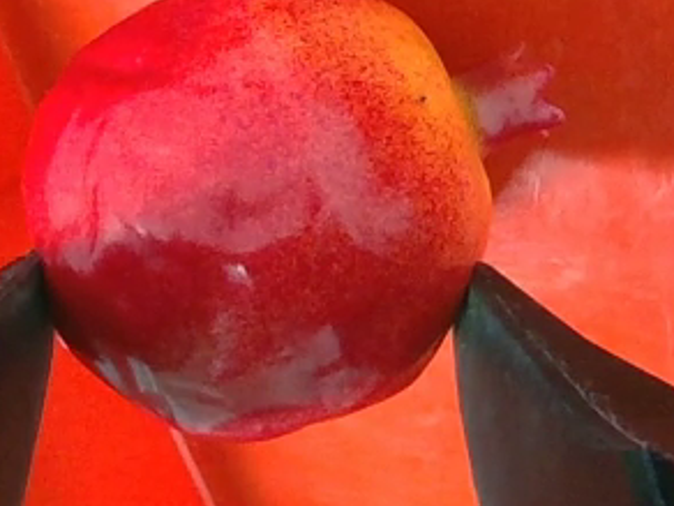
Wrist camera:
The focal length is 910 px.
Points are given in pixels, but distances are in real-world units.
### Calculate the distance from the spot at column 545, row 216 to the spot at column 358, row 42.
Estimated: 0.071m.

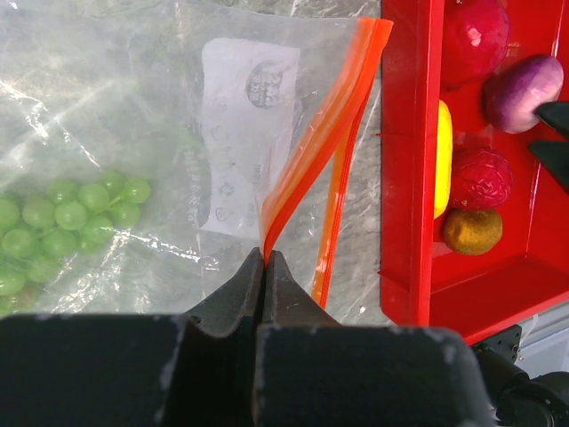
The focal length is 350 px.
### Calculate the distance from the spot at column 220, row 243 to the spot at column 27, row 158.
Estimated: 0.152m.

